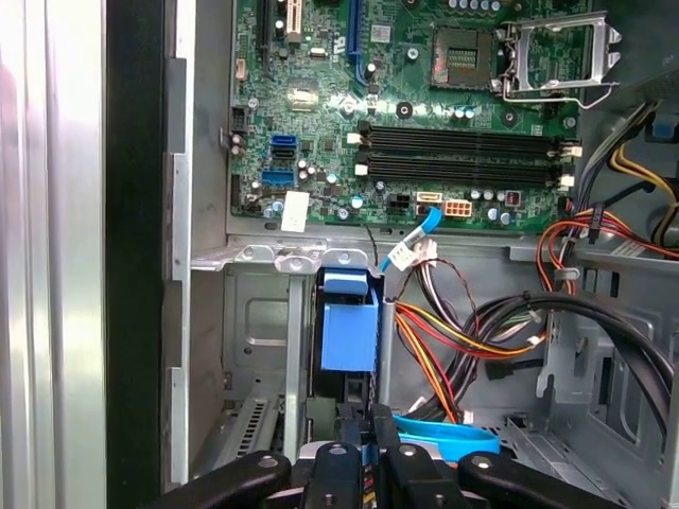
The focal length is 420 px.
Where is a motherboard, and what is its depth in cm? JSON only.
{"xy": [368, 108], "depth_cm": 29.1}
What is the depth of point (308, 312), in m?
0.169
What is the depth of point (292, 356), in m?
0.166
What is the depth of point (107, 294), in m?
0.142
